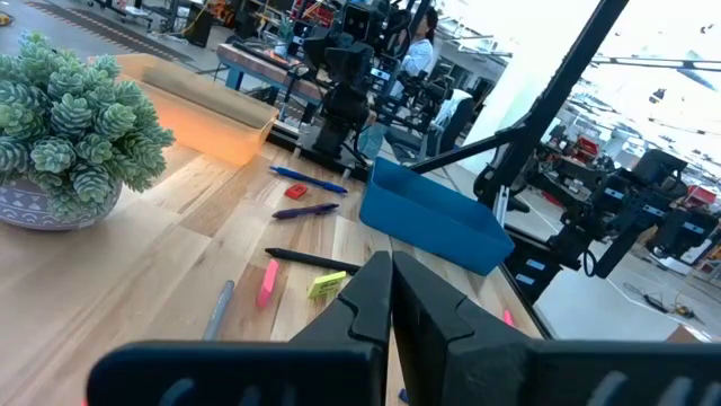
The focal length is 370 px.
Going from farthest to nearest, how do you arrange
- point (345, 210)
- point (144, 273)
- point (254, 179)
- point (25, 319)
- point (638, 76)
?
1. point (638, 76)
2. point (345, 210)
3. point (254, 179)
4. point (144, 273)
5. point (25, 319)

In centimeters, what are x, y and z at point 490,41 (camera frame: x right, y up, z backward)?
(141.8, 183.4, -403.3)

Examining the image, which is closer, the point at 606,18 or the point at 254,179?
the point at 254,179

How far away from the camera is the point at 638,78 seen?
13.075ft

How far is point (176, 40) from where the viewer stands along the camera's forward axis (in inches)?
185.66

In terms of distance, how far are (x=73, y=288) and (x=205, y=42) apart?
5.053m

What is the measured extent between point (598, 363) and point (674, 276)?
562.0 cm

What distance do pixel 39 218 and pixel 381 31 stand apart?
1.737 feet

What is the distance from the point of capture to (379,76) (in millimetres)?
595

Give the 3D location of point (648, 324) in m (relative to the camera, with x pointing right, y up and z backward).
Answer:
(2.307, -0.953, -2.917)

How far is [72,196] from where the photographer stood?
260 millimetres

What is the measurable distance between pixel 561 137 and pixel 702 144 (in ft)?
4.144

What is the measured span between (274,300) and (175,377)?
0.329m

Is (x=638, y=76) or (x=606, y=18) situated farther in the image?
(x=638, y=76)

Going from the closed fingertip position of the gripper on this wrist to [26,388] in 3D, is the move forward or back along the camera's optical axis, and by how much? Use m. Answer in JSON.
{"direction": "forward", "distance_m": 0.094}

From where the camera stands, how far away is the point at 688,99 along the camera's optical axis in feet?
12.300

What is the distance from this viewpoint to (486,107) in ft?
12.362

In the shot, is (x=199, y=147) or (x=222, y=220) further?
(x=199, y=147)

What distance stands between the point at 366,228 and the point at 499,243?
0.212 m

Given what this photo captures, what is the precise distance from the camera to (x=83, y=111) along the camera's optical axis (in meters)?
0.242

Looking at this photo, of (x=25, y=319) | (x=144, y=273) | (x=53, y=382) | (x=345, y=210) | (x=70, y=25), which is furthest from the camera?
(x=70, y=25)

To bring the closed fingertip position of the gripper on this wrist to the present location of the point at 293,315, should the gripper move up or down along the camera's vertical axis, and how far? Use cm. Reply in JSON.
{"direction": "down", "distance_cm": 8.3}

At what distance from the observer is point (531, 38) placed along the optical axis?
3561 mm

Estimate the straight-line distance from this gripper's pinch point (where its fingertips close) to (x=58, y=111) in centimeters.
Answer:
26.0

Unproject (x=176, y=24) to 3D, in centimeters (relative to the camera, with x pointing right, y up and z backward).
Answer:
(-226.9, 220.9, -439.0)

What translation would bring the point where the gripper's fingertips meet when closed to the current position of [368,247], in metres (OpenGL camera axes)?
(-0.002, -0.040, -0.412)

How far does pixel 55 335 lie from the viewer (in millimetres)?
234
